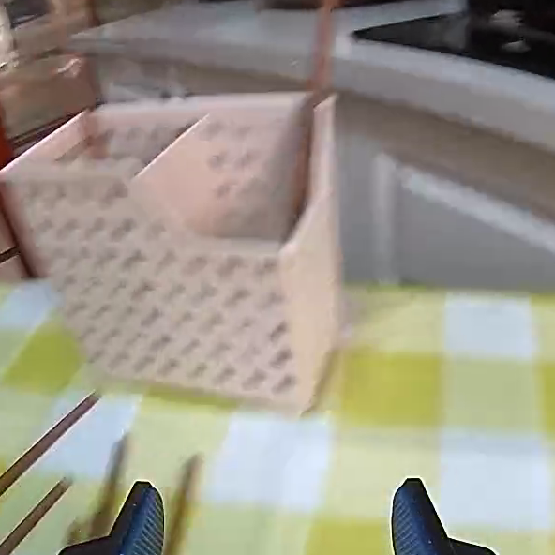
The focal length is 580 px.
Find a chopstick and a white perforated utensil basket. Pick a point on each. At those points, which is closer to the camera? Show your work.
Chopstick: pixel (38, 449), depth ≈ 31.4 cm
White perforated utensil basket: pixel (153, 212), depth ≈ 24.2 cm
Comparison: 24.2 < 31.4
Closer: white perforated utensil basket
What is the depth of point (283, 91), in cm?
67.5
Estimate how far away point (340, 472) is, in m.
0.281
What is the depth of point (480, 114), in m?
0.449
